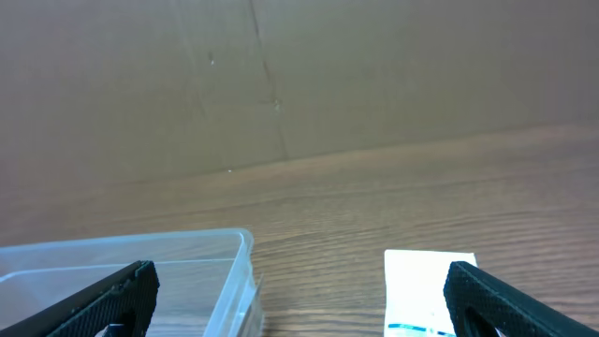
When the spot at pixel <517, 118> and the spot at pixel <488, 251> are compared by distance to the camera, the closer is the spot at pixel <488, 251>.
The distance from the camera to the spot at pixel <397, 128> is 61 cm.
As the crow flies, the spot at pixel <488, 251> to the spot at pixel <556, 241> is 7 cm.
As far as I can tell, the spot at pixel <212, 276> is 31 cm from the camera.
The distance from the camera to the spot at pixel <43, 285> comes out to 35 cm.
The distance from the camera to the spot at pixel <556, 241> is 32 cm.
